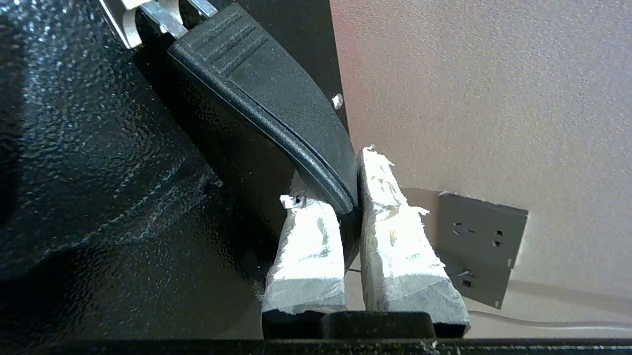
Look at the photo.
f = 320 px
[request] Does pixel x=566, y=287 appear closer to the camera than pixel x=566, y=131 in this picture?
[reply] Nope
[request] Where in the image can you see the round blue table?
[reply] I don't see the round blue table anywhere in the frame.
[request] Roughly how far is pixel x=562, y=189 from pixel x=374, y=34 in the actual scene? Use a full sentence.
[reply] Measured point to point, pixel x=562, y=189 and pixel x=374, y=34 are 23.8 cm apart.
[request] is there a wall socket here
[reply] Yep
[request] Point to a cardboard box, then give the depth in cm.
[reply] No cardboard box in view, so I can't say.
